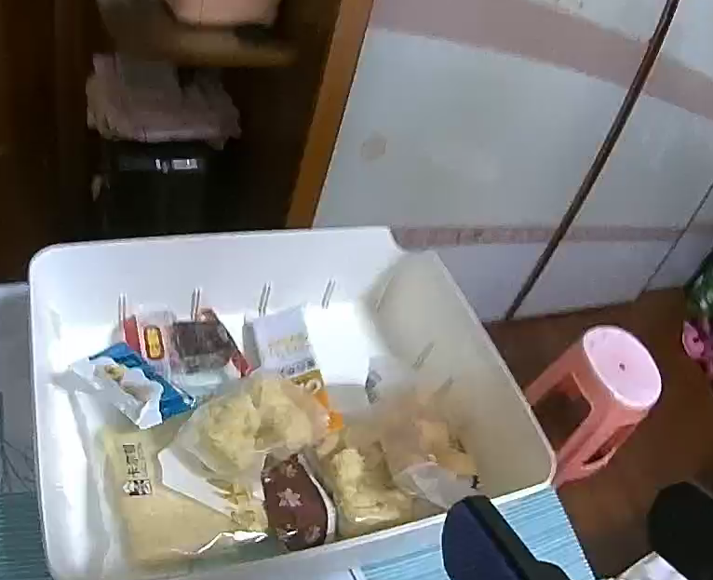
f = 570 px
The camera's distance to the spot at pixel <83, 75> comes out to 122.6 centimetres.
The camera's distance to the spot at pixel <175, 399> comes out to 35.4 centimetres.
The camera's distance to the spot at pixel <104, 217> comes out to 117.6 centimetres.
